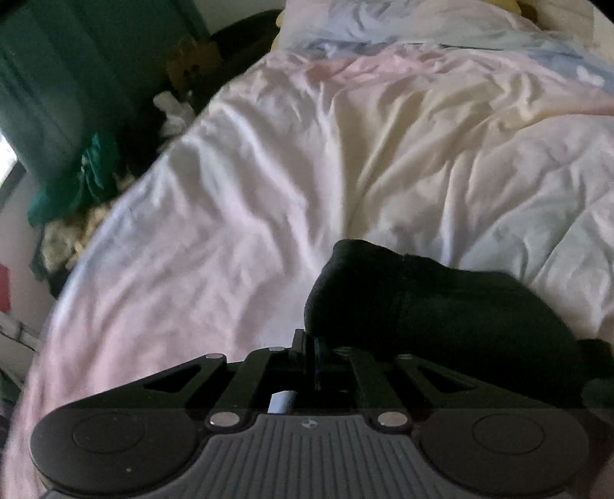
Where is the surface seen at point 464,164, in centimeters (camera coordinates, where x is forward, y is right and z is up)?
(25.3, 15.6, 10.7)

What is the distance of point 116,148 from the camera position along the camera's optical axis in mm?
909

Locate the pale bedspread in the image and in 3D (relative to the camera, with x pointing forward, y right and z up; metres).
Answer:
(269, 192), at (0.317, -0.050, 0.086)

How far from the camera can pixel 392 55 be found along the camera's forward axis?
0.415 metres

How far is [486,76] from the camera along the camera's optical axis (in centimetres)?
31.0

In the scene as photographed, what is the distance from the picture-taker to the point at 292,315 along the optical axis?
0.220 metres

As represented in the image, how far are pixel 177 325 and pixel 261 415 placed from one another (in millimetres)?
236

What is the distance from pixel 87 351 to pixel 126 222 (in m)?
0.211

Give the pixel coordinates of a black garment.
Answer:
(422,307)

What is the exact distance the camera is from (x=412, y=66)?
37.5 centimetres

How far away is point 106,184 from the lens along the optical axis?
943 millimetres

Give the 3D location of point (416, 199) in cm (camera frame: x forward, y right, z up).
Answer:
(24.7, 9.5, 6.3)

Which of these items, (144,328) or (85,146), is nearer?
(144,328)

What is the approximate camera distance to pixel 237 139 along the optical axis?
40.3cm

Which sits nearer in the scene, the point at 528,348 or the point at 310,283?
the point at 528,348

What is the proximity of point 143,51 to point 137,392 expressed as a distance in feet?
6.121

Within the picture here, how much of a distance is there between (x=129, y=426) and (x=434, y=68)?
53.5 centimetres

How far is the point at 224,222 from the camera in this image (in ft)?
1.040

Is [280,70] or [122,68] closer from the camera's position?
[280,70]

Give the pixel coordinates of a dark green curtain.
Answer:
[58, 77]
